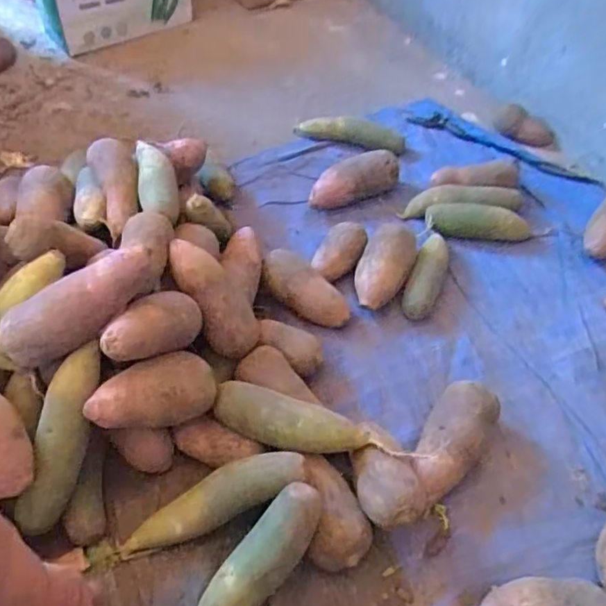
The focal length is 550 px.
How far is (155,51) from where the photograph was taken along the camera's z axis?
125.9cm

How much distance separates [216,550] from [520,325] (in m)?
0.527

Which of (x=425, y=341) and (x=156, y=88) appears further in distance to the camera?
(x=156, y=88)

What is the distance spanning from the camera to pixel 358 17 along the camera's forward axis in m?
1.421

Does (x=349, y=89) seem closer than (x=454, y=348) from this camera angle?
No

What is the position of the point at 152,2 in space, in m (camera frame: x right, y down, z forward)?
(-0.361, -0.720, 1.295)

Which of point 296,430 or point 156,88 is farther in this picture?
point 156,88

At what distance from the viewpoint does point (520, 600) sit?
1.894ft

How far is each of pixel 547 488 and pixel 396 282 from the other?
0.336m

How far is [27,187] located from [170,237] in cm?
25.4

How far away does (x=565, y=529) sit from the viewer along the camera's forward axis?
0.675 metres

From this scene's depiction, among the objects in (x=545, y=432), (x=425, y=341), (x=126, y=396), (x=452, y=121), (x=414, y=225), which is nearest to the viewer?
(x=126, y=396)

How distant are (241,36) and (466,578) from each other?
3.871 feet

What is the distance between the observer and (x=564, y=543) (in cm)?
66.6

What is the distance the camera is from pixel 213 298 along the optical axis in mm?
677

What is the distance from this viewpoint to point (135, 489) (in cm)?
66.8

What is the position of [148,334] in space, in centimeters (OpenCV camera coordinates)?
(-16.4, 3.3, 58.6)

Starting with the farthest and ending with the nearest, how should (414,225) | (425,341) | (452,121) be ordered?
(452,121) > (414,225) > (425,341)

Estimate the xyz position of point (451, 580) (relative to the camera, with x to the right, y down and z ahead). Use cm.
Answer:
(16.6, 31.1, 63.7)

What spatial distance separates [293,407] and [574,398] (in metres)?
0.398

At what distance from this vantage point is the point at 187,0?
1291 millimetres

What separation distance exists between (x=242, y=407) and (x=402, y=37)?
1043mm

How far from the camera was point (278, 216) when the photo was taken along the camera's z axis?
986mm
